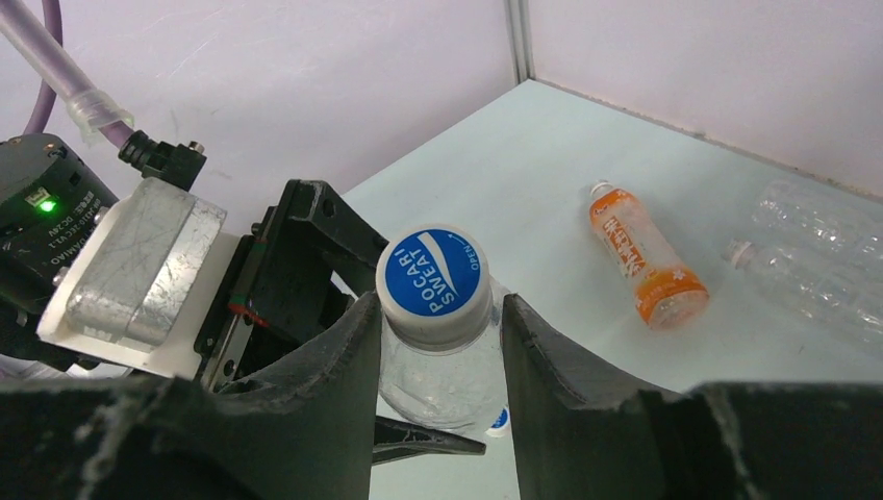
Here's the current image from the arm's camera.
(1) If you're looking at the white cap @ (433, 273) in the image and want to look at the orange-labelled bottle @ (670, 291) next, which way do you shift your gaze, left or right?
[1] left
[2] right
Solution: 2
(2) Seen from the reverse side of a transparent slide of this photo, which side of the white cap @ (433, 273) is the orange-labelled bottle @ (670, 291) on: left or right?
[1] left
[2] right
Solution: 1
